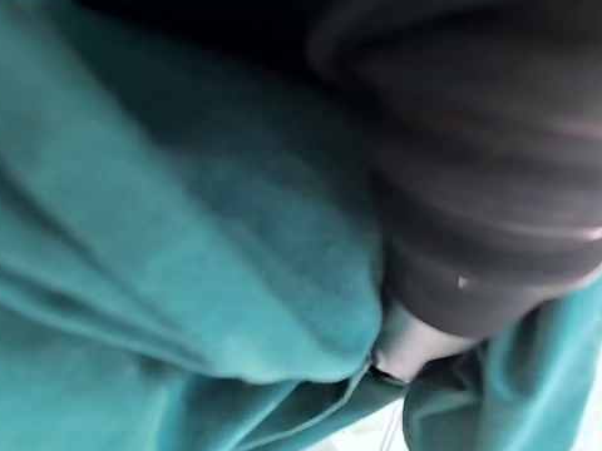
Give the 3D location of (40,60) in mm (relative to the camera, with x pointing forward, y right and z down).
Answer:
(66, -42, -26)

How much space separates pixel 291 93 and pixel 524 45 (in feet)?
0.15

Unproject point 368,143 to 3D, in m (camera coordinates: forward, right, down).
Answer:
(0.077, 0.013, -0.016)

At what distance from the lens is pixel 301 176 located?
0.08 m

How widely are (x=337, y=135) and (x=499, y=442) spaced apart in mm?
90

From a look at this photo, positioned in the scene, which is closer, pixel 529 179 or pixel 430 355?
pixel 529 179

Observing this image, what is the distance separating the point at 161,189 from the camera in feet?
0.24

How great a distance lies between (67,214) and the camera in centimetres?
7.0

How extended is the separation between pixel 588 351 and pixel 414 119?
0.08 meters

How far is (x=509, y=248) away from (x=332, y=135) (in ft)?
0.14

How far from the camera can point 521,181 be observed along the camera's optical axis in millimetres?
66

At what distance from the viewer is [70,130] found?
6.8cm

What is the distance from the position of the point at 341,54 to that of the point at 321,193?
27mm

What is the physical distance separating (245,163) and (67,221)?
34 mm

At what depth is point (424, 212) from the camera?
0.08 m

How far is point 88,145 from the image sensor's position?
0.226 ft

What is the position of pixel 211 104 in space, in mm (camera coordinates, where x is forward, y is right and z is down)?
(79, -18, -24)

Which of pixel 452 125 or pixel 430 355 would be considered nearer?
pixel 452 125

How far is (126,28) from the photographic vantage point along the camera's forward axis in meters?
0.08

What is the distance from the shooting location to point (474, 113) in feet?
0.21
